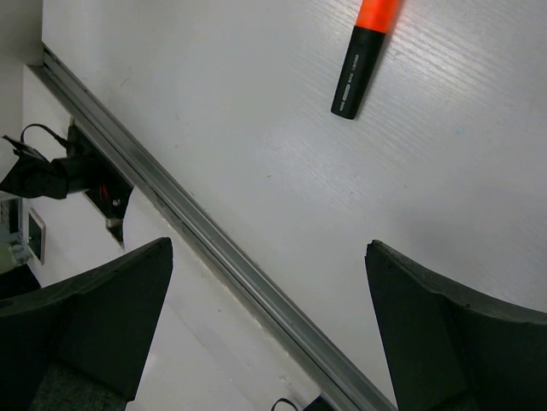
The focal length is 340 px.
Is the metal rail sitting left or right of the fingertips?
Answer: Right
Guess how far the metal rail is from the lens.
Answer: Approx. 38.8 centimetres
